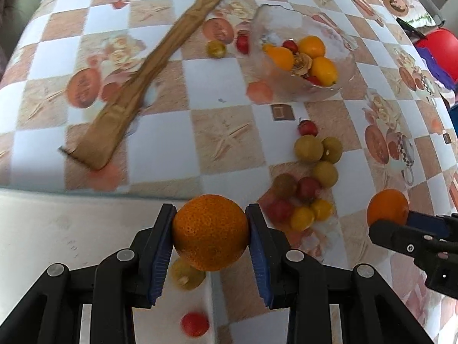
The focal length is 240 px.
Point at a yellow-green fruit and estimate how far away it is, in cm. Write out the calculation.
Position in the image: (308, 147)
Edges: (308, 134), (308, 163)
Apparent size = 163 − 134 = 29 px
True size ≈ 2.6 cm
Depth = focal length × true size ÷ apparent size = 240 × 2.6 ÷ 29 = 21.5 cm
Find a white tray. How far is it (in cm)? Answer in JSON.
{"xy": [19, 233], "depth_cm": 15.0}
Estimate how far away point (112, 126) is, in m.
0.205
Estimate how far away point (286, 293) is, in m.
0.063
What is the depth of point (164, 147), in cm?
21.1
